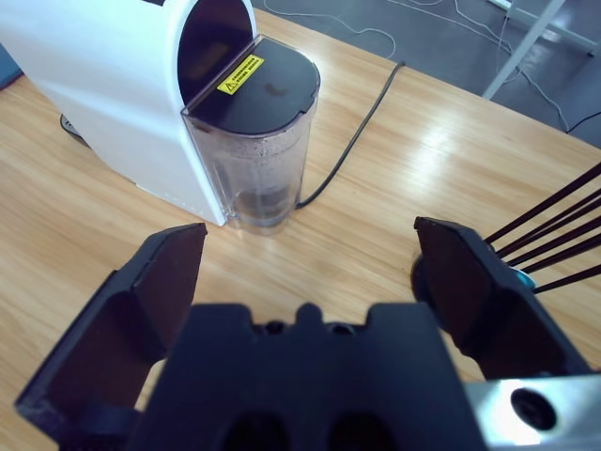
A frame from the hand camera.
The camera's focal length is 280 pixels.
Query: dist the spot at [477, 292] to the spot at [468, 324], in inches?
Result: 0.4 in
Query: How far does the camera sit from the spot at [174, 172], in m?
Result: 0.261 m
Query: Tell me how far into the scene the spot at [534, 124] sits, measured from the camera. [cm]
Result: 46.5 cm
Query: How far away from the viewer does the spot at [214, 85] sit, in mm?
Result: 198 mm
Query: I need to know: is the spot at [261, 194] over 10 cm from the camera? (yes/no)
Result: Yes
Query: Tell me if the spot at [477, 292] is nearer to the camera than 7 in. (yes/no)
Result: Yes
